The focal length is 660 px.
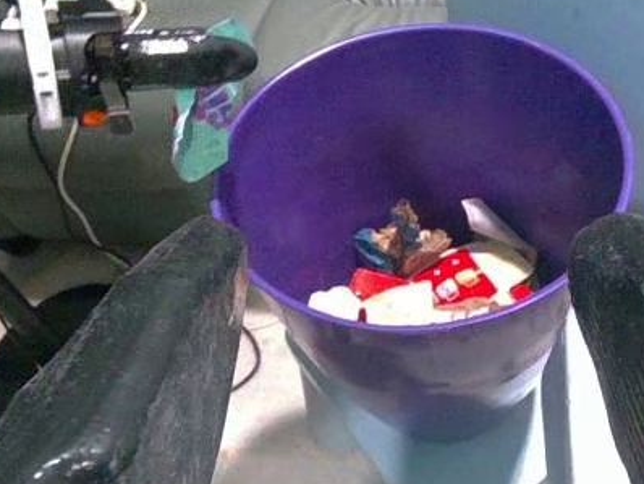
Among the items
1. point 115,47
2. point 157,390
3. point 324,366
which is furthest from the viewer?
point 324,366

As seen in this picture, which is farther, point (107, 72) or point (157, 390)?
point (107, 72)

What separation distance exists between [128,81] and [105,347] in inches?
11.79

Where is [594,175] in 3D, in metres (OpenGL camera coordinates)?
(0.190, 0.046, -0.442)

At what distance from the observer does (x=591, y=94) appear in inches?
16.98

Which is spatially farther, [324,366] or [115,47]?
[324,366]

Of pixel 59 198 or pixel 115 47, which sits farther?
pixel 59 198

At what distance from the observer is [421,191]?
62.4 centimetres

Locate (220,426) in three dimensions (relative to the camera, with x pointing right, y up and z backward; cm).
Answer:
(-1.3, -2.5, -9.1)

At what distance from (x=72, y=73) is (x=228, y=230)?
26.3cm

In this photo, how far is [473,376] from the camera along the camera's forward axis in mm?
412

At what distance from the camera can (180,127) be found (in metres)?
0.378

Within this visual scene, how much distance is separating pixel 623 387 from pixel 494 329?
0.284m

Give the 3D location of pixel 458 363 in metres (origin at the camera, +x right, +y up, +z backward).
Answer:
(0.082, -0.072, -0.389)

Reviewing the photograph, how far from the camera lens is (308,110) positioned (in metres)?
0.538

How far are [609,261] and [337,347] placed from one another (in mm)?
324

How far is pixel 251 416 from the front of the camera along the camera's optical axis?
979mm

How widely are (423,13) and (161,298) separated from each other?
79.0 centimetres

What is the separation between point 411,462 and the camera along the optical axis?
61.4cm

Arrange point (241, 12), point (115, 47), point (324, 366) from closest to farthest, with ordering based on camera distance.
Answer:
point (115, 47)
point (324, 366)
point (241, 12)

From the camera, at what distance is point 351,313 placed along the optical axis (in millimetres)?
568

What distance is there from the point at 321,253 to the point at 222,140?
9.09 inches

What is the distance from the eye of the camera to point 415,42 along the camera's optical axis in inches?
20.33
